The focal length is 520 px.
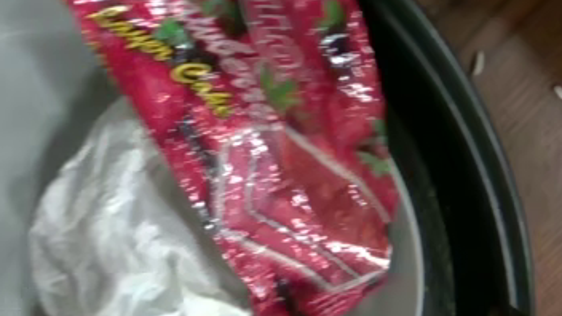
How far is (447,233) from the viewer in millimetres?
171

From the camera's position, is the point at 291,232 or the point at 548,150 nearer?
the point at 291,232

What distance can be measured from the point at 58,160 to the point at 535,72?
144 millimetres

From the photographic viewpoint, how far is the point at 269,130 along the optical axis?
12.3 cm

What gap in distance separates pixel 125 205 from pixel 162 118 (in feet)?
0.087

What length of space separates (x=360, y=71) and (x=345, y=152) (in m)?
0.023

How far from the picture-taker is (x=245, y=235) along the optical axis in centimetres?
14.0

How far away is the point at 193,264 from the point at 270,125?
47 millimetres

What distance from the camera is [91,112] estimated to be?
0.138 meters

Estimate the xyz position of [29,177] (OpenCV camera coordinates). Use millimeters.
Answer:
(-71, 6, 140)

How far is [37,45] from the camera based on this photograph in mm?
127

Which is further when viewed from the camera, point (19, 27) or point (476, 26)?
point (476, 26)

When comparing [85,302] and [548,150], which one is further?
[548,150]

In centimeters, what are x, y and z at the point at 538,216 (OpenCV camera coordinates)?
(8.7, 2.0, 18.3)

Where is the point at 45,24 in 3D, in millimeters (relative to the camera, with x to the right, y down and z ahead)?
(-59, -33, 124)

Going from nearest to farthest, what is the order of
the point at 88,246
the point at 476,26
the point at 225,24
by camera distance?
the point at 225,24 → the point at 88,246 → the point at 476,26

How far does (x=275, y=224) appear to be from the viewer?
140 millimetres

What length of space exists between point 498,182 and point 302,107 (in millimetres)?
69

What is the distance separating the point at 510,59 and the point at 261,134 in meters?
0.086

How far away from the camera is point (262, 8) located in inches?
4.02

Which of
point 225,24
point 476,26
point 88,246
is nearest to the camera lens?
point 225,24

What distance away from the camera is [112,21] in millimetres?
105

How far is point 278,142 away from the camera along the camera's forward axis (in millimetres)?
125
